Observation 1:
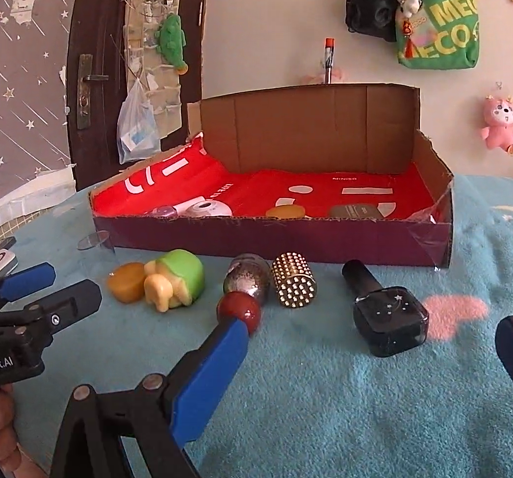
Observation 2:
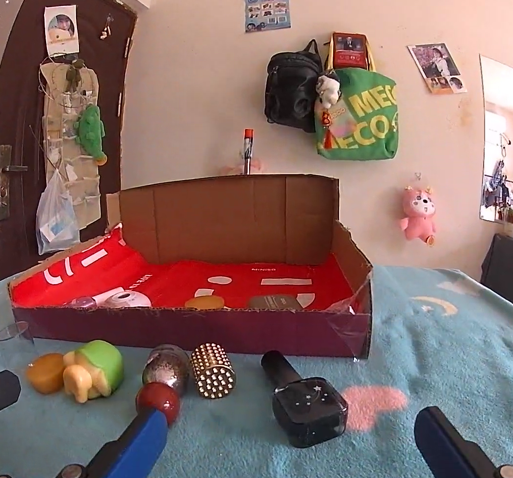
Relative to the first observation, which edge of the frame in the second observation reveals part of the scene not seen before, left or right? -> right
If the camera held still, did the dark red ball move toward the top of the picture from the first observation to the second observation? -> no
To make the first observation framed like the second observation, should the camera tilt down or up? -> up
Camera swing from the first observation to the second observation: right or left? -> right
